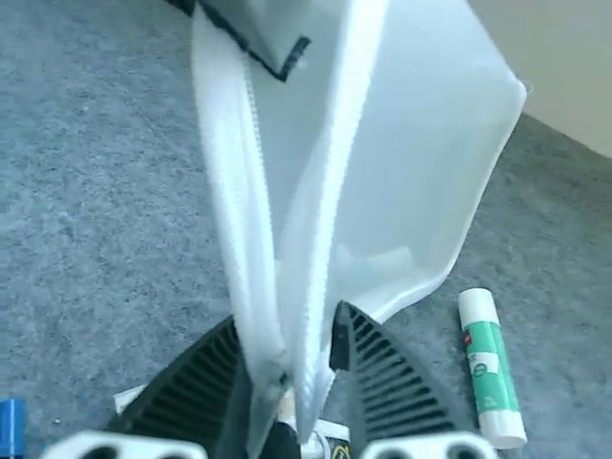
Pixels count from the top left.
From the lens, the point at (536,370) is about 24.6 cm away.
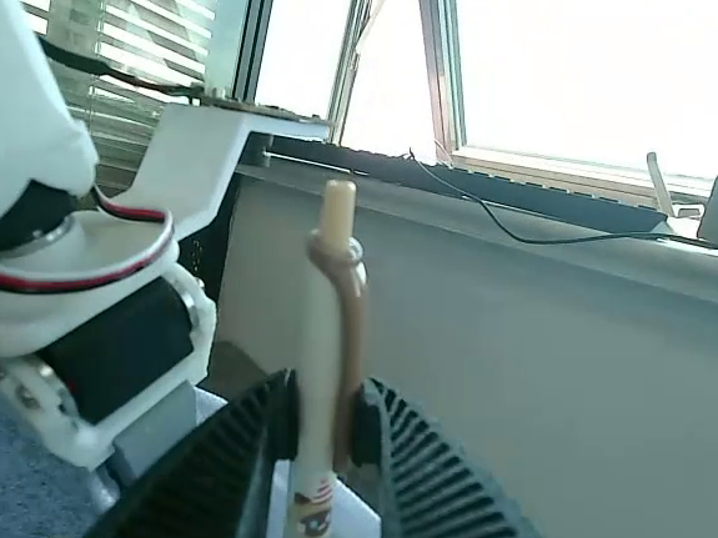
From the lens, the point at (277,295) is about 71.5 cm away.
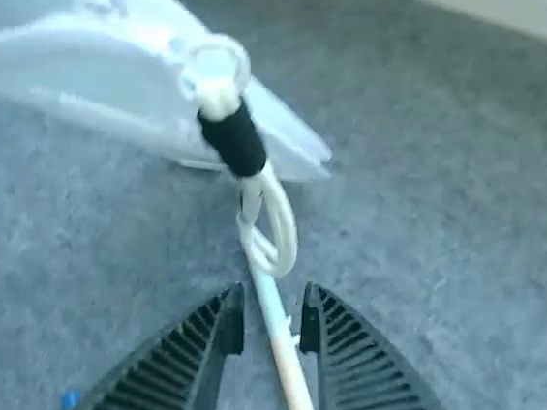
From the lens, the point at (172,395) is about 8.5 cm away.
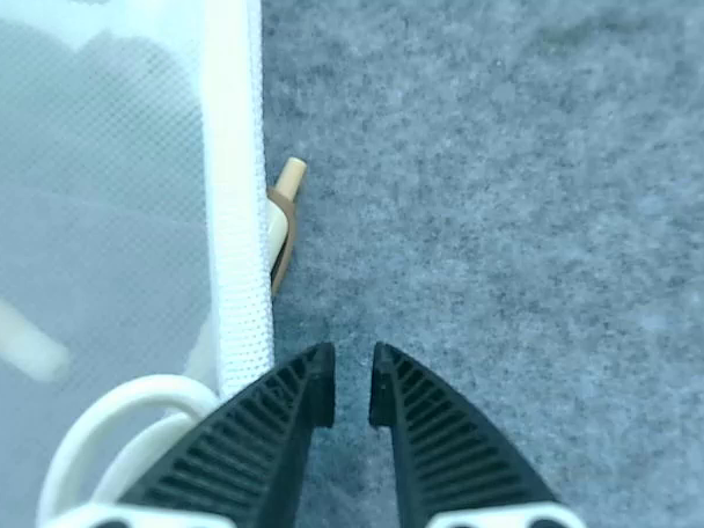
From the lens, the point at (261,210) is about 12.2 cm away.
